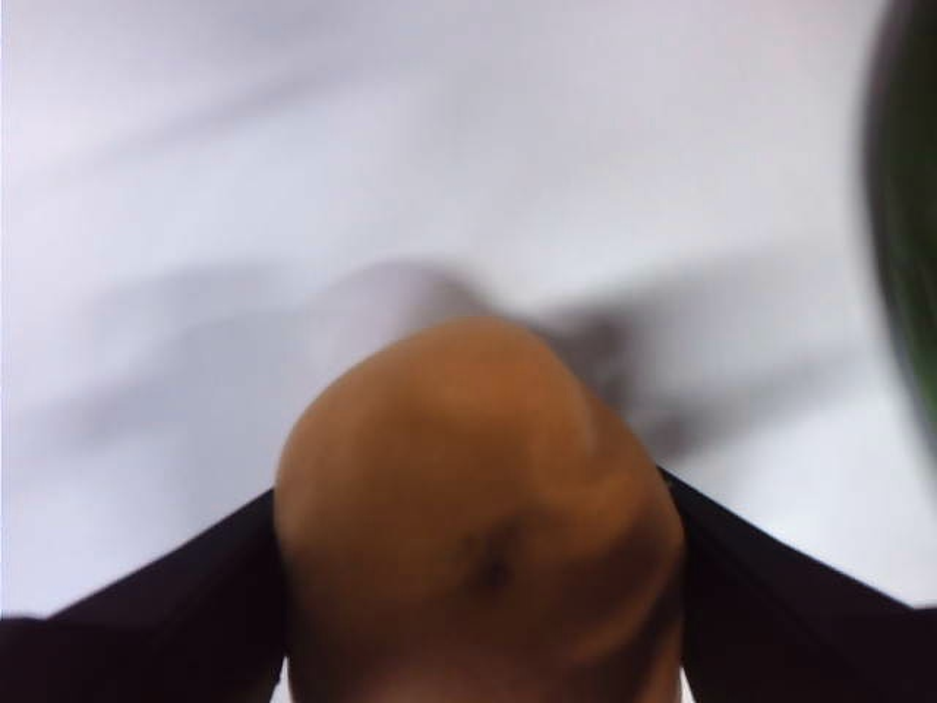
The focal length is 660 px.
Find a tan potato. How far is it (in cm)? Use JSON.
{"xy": [479, 533], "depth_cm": 8.2}
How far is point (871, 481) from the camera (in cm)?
16.7
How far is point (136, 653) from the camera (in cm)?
7.2
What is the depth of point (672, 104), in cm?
14.8
